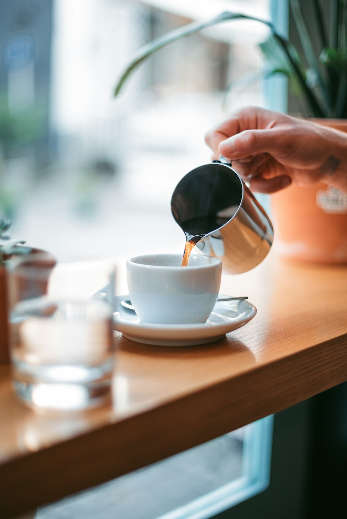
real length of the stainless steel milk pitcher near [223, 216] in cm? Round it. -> 11
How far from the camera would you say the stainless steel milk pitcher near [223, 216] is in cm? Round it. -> 80
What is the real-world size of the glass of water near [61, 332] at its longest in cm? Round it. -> 11
